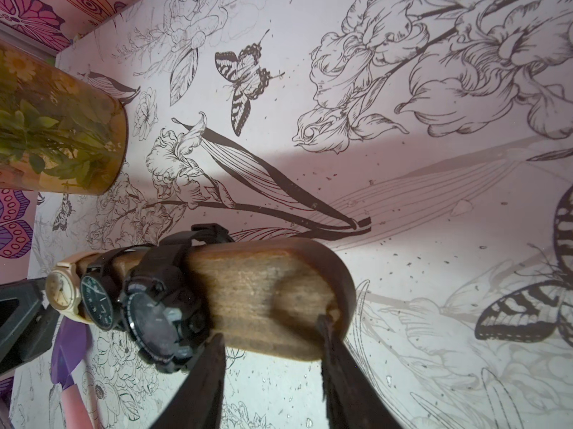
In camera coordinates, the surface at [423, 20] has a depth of 16 cm.
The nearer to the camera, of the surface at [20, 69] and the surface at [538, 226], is the surface at [538, 226].
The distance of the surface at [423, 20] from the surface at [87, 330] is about 50 cm.
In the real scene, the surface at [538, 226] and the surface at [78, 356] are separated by 49 cm, point to point.
